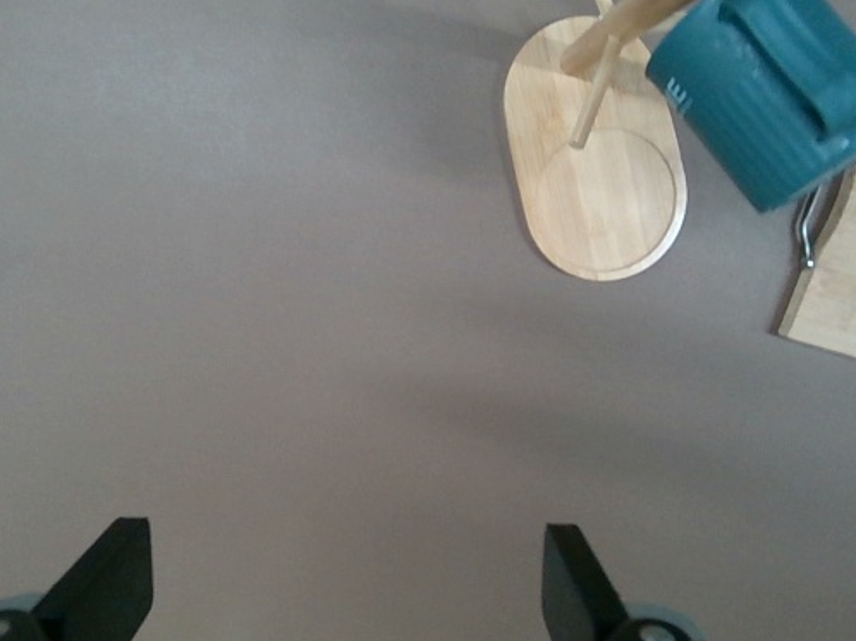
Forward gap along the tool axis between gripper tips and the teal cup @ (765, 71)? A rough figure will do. 14 centimetres
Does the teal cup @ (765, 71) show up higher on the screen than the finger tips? yes
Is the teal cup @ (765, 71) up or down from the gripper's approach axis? up
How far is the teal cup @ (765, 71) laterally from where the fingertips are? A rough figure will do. right: 18 centimetres
